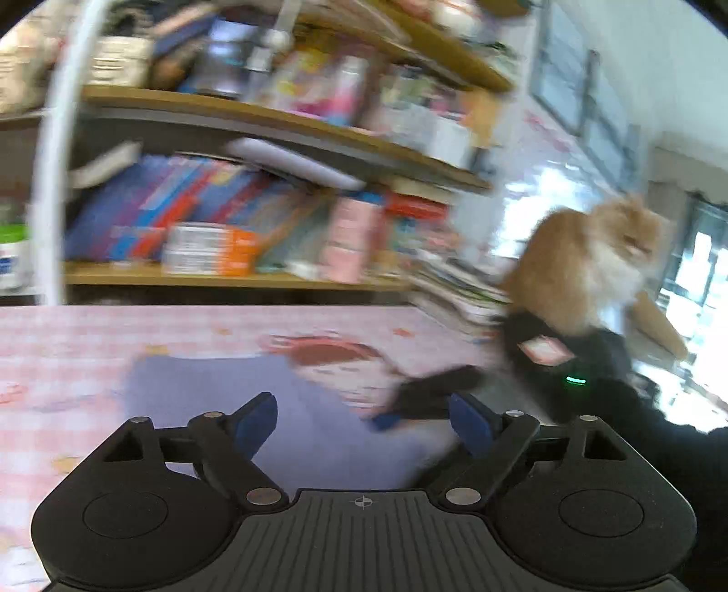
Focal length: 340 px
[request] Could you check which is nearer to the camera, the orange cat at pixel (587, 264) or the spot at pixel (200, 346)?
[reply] the spot at pixel (200, 346)
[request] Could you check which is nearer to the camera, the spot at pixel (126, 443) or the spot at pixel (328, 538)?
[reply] the spot at pixel (328, 538)
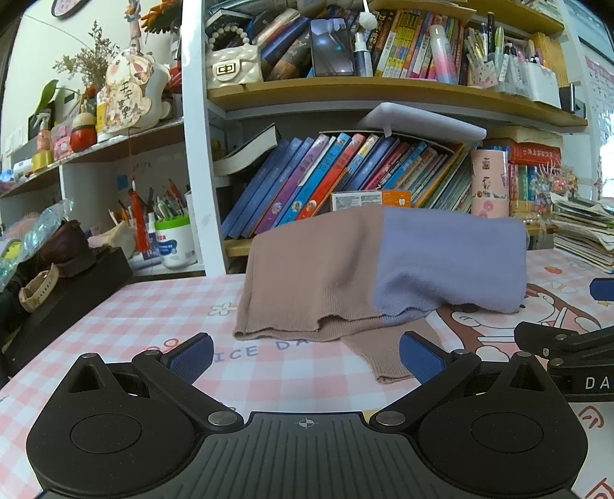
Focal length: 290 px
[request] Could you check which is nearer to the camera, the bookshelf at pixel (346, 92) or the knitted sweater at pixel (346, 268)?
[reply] the knitted sweater
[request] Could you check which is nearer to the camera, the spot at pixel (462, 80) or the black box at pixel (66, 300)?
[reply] the black box at pixel (66, 300)
